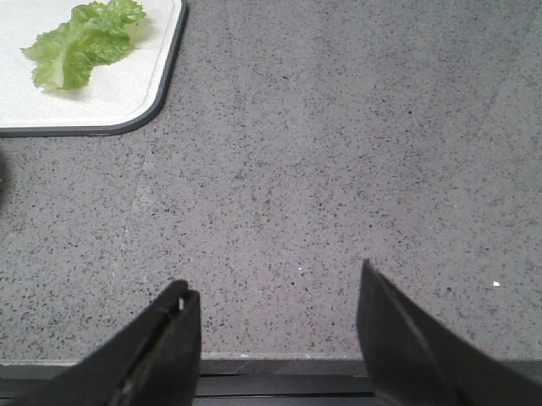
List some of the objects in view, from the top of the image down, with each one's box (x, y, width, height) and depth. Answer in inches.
1. white cutting board: [0, 0, 185, 134], 16.1 in
2. green lettuce leaf: [22, 0, 124, 90], 16.3 in

